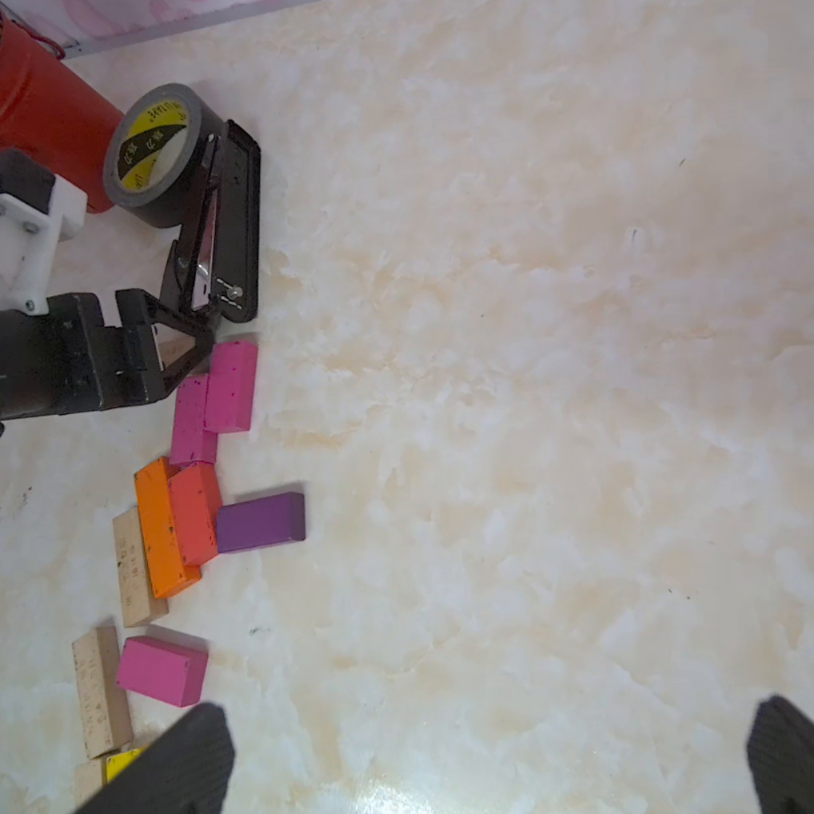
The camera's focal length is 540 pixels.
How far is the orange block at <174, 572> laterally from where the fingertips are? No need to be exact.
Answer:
Left: 21 cm
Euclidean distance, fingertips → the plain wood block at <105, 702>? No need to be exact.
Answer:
38 cm
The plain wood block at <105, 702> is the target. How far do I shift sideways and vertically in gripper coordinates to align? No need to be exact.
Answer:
Left: 25 cm, down: 23 cm
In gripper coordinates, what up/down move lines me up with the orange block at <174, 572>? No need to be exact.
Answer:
Down: 16 cm
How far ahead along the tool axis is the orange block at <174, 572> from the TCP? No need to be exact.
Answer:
22 cm
